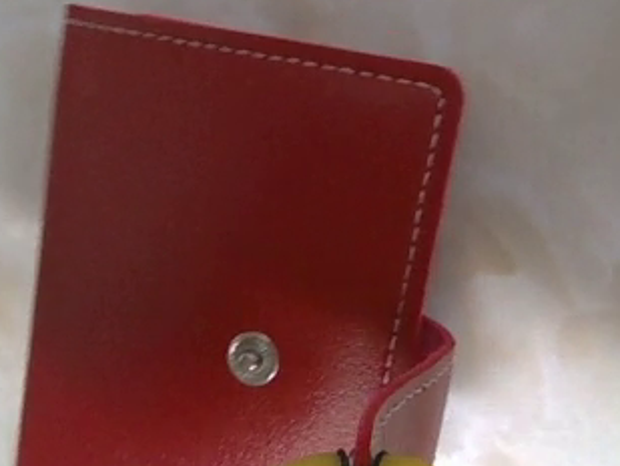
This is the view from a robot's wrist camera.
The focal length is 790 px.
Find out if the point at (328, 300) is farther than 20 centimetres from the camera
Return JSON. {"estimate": false}
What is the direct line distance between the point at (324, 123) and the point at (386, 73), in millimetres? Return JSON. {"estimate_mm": 13}
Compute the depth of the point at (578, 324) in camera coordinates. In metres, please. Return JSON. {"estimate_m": 0.132}
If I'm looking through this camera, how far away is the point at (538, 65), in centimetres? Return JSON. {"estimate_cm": 12.8}
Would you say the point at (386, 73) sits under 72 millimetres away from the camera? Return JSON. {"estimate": false}
